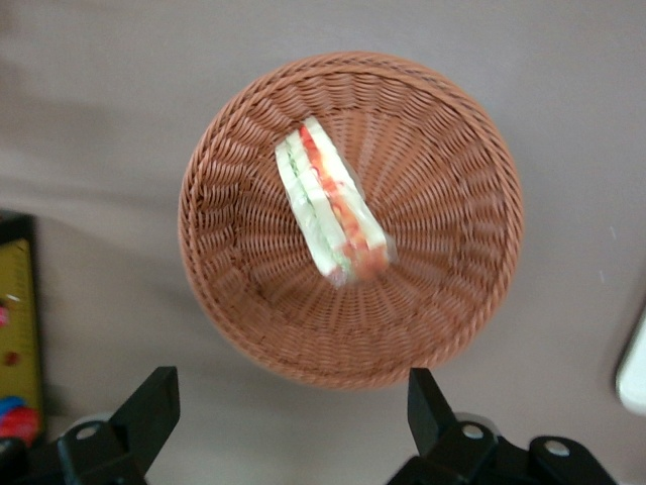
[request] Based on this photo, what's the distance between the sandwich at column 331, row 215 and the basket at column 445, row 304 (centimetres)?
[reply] About 16.6 centimetres
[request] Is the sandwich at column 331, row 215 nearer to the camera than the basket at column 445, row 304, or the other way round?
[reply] The sandwich
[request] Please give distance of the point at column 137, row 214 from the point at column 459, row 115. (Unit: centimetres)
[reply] About 31.3 centimetres
